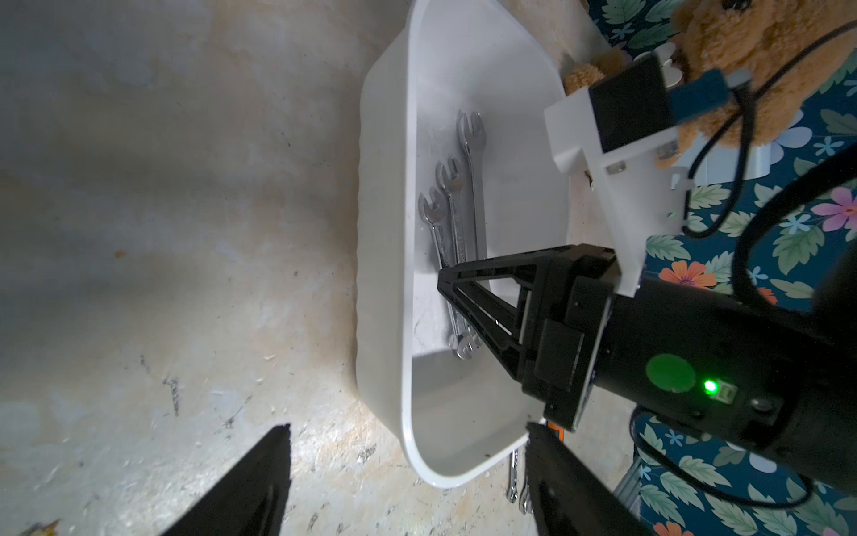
To line the hand up with the smallest wrench at pixel 433,223, how far left or right, and how far up or down?
right 1.0 centimetres, up 1.6 centimetres
Tell me how much farther the gripper must advance to line up with the smallest wrench at pixel 433,223.
14.9 centimetres
